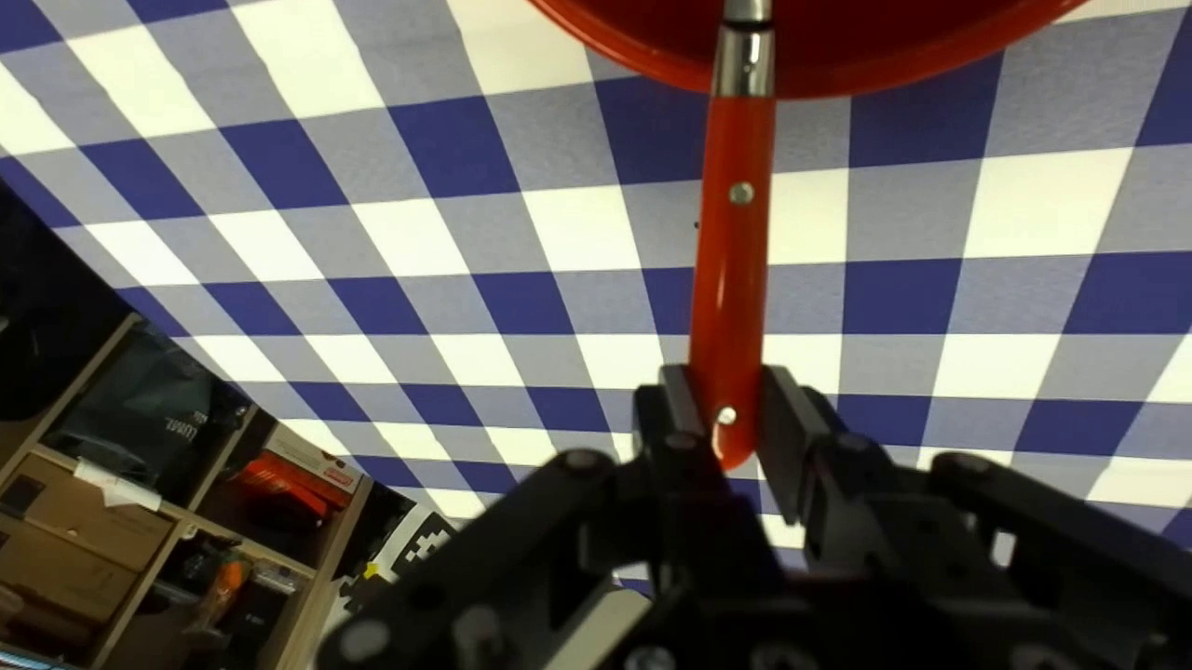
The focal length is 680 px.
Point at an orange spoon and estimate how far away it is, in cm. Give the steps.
Position in the image: (733, 261)
Endpoints: (698, 232), (768, 236)
Apparent span = sqrt((768 - 698)**2 + (236 - 232)**2) = 70 px
True span ~ 1.6 cm
Distance from the camera = focal length * true span / apparent span = 680 * 1.6 / 70 = 15.5 cm
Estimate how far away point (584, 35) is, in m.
0.164
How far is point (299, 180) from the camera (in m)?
0.297
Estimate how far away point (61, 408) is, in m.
1.532
